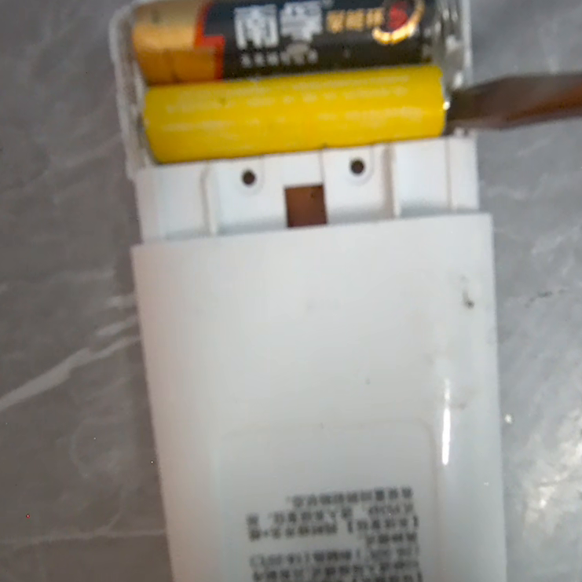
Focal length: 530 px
Give an estimate of the overall length of the yellow battery at (x=294, y=111). (Unit: millimetres)

43

Range to the yellow battery at (x=294, y=111) in millimetres?

74

Measure the straight-line distance from the yellow battery at (x=294, y=111) to the black-and-gold battery at (x=310, y=29). (Unit: millimetres)

11

